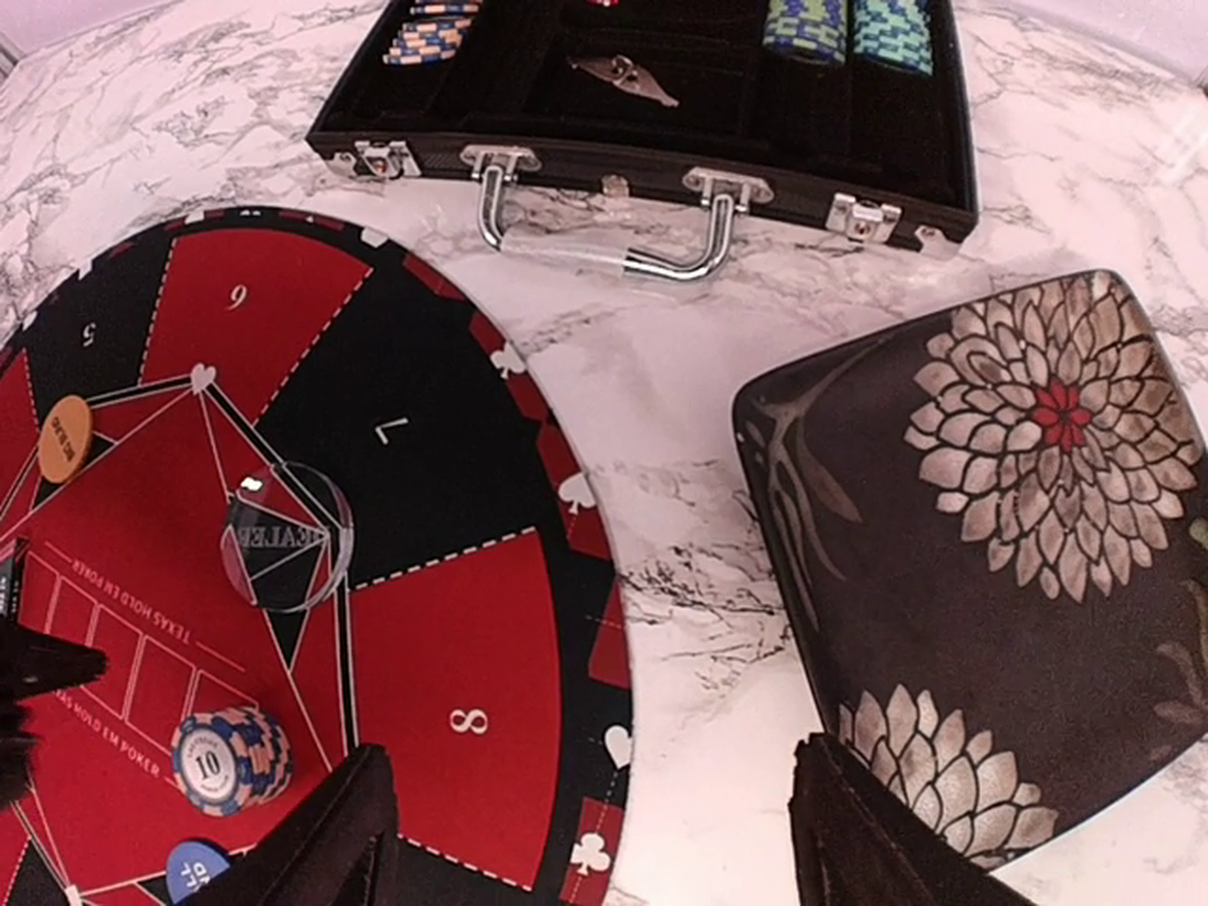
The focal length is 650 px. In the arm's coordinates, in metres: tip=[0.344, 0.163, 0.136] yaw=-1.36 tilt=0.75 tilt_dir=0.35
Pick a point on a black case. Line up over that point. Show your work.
Black case: at (857, 150)
Spot straight below the gripper: (637, 701)
Gap right in the picture ≈ 0.101 m
Gap up in the picture ≈ 0.209 m
Picture right, in the arm's axes = (cos(yaw), sin(yaw)) = (cos(-1.36), sin(-1.36)) = (0.209, -0.978)
Picture up, in the arm's axes = (-sin(yaw), cos(yaw)) = (0.978, 0.209)
Move = gap right × picture right + gap up × picture up = 0.101 × (0.209, -0.978) + 0.209 × (0.978, 0.209) = (0.226, -0.055) m
Target = tip + move = (0.344, 0.163) + (0.226, -0.055) = (0.570, 0.108) m
Distance to move = √(0.226² + (-0.055)²) = 0.233 m
Lined up already (within 0.02 m)? 0.233 ≥ 0.02, so no
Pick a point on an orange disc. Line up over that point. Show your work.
Orange disc: at (65, 442)
Spot straight below the gripper: (637, 701)
Gap right in the picture ≈ -0.299 m
Gap up in the picture ≈ 0.106 m
Picture right, in the arm's axes = (cos(yaw), sin(yaw)) = (cos(-1.36), sin(-1.36)) = (0.209, -0.978)
Picture up, in the arm's axes = (-sin(yaw), cos(yaw)) = (0.978, 0.209)
Move = gap right × picture right + gap up × picture up = -0.299 × (0.209, -0.978) + 0.106 × (0.978, 0.209) = (0.041, 0.315) m
Target = tip + move = (0.344, 0.163) + (0.041, 0.315) = (0.385, 0.478) m
Distance to move = √(0.041² + 0.315²) = 0.318 m
Lined up already (within 0.02 m)? 0.318 ≥ 0.02, so no
